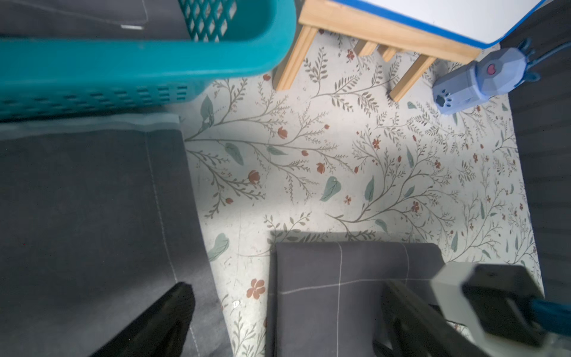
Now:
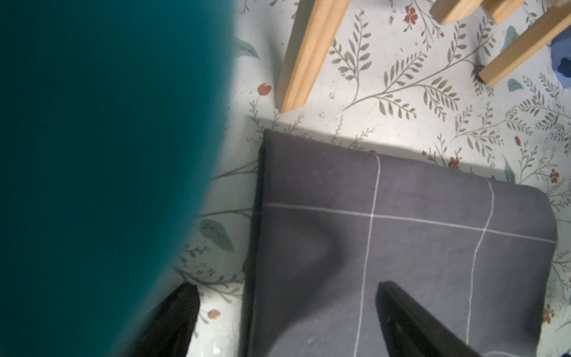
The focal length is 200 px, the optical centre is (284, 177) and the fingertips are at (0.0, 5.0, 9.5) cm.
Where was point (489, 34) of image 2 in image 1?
[395, 73]
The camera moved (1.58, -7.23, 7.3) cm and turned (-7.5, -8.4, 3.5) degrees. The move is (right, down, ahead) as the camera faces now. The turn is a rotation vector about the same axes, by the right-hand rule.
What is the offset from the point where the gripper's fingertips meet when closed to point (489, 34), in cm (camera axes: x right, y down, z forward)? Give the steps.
Same point in image 1: (395, 73)
Lens distortion: small
Corrected for the turn = (395, 73) rotated by (7.5, 8.4, -3.5) degrees = (441, 14)
Parallax in x = 441 − 489 = -48 px
Pixels from centre = 441 − 284 = 157 px
Depth = (focal length × move right − pixels from centre × move ahead) / parallax = (200 × 1.58 − 157 × 7.3) / (-48) = (316 − 1146.1) / (-48) = -830.1 / (-48) = 17.3 cm
Right of the camera ≈ 17.8 cm
Down from the camera ≈ -11.6 cm
Offset = (right, down, depth) − fingertips = (17.8, -11.6, 17.3) − (0.0, 5.0, 9.5) = (17.8, -16.6, 7.8) cm
Would the fingertips close on that exact spot? no
